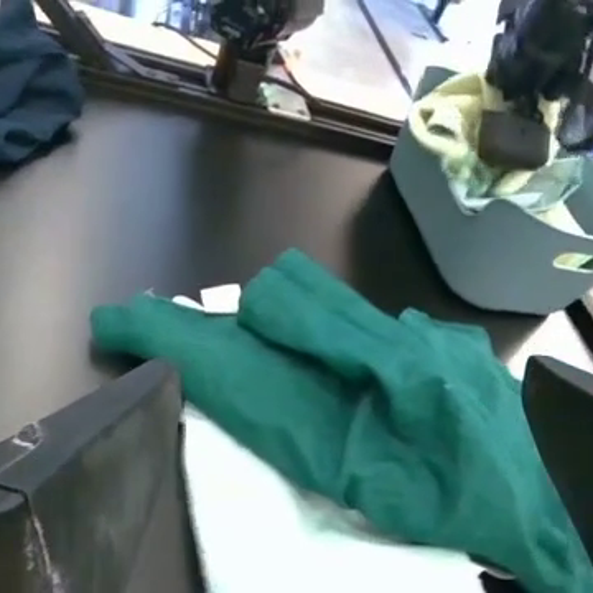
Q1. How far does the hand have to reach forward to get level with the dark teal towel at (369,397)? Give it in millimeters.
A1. roughly 179 millimeters

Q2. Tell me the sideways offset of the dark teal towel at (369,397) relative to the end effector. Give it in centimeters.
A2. 2.1 centimeters right

